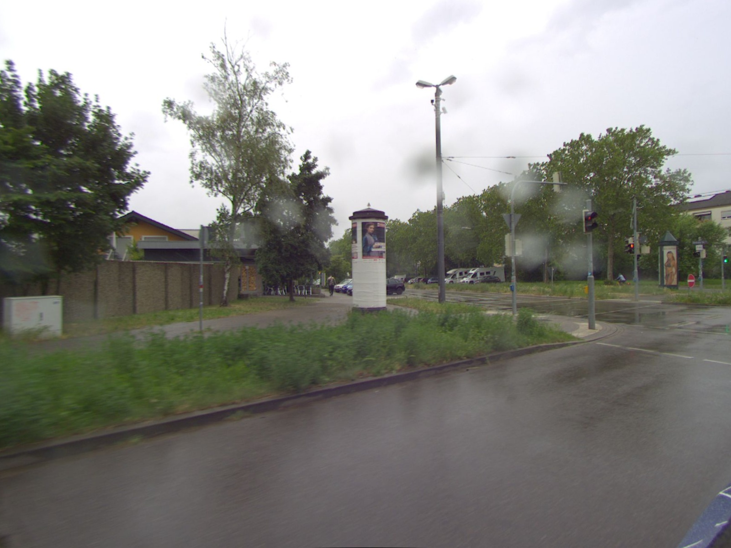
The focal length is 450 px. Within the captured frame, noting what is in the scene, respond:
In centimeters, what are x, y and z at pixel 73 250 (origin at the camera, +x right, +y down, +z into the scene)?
(-899, -71, 1408)

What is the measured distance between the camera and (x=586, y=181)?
4640 centimetres

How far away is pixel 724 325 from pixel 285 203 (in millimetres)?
20607

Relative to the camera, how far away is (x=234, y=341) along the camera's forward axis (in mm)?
6591

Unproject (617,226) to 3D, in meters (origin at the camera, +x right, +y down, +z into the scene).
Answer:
(26.50, -4.81, 47.44)

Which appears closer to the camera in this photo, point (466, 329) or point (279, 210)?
point (466, 329)

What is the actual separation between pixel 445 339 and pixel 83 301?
53.0 ft

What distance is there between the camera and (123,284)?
19.8 meters

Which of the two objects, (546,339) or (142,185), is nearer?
(546,339)

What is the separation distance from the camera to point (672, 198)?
154 feet

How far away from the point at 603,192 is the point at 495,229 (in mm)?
27161

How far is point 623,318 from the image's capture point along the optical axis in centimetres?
1480

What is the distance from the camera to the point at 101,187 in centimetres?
1439

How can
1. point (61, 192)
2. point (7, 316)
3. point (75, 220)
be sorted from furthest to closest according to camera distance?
point (75, 220), point (61, 192), point (7, 316)

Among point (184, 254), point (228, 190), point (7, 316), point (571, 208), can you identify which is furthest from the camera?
point (571, 208)

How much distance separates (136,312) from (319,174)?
38.9ft

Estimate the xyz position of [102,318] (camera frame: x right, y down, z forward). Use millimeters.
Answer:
(-10654, 1715, 18508)

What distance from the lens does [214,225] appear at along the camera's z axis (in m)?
22.2

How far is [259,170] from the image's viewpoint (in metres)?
20.4

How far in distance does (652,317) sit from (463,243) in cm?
6280

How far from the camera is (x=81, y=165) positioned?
1325 cm

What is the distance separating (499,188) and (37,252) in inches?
2549

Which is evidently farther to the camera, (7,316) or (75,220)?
(75,220)
